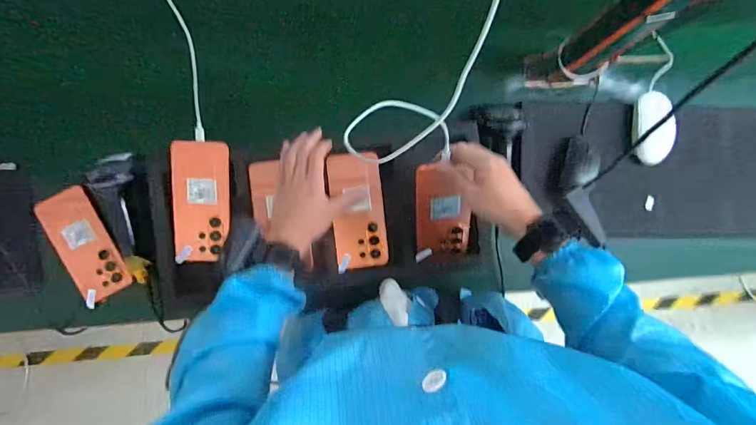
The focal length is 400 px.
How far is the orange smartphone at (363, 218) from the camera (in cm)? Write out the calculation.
Opposite edges: (349, 154), (361, 268)
Actual size across the line of sight ≈ 17.4 cm
Size in pixels = √((361 − 349)² + (268 − 154)²) = 115 px
Depth = focal length × actual size / size in pixels = 400 × 17.4 / 115 = 60.5 cm
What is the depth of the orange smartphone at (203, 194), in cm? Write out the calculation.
Opposite edges: (199, 141), (201, 261)
Actual size across the line of sight ≈ 17.3 cm
Size in pixels = √((201 − 199)² + (261 − 141)²) = 120 px
Depth = focal length × actual size / size in pixels = 400 × 17.3 / 120 = 57.7 cm
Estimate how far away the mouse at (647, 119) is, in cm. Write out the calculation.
Opposite edges: (653, 90), (652, 166)
Actual size across the line of sight ≈ 12.3 cm
Size in pixels = √((653 − 652)² + (166 − 90)²) = 76 px
Depth = focal length × actual size / size in pixels = 400 × 12.3 / 76 = 64.7 cm
